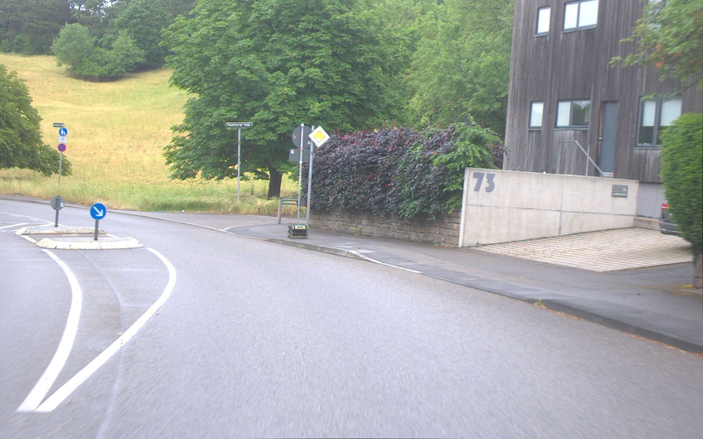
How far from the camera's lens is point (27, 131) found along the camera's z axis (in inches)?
3085

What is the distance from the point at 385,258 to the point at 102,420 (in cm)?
1818

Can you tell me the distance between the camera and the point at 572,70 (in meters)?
36.6

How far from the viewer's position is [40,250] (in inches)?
1156

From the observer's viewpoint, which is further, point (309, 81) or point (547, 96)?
point (309, 81)

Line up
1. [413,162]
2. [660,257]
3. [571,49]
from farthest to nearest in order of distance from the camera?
[571,49] → [413,162] → [660,257]

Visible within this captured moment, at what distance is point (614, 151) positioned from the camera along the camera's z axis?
34405mm

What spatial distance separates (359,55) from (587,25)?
78.0ft

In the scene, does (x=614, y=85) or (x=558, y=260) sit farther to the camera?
(x=614, y=85)

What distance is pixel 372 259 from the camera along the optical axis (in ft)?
86.9

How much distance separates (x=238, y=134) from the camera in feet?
181

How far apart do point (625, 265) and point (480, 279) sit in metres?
4.00

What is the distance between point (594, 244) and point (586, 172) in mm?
7851

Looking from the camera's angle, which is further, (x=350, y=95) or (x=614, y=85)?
(x=350, y=95)

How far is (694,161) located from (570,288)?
9.40 feet

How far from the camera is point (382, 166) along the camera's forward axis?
110 ft

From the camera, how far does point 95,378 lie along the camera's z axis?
10.4m

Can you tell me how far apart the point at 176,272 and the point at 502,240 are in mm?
8969

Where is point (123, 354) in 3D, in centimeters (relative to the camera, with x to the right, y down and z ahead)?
(-216, 133, 1201)

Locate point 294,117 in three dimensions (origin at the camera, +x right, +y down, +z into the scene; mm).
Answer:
(-2370, -4205, 54171)

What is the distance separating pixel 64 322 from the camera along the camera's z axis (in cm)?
1460

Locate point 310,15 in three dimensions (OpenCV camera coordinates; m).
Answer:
(-1.72, -8.80, 55.82)

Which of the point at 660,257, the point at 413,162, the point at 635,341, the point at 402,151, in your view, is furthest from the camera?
the point at 402,151
